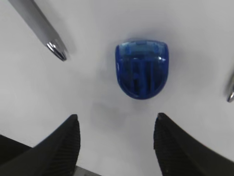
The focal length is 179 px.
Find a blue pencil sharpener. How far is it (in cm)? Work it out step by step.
Location: (142, 69)
Endpoints: (141, 40), (141, 99)
Size in the image = 99 - 40 = 59 px
Real size ~ 4.3 cm
Distance from the camera = focal length * real size / size in the image = 179 * 4.3 / 59 = 13.0 cm
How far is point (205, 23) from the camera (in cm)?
12.5
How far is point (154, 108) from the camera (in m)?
0.156
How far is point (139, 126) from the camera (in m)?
0.165
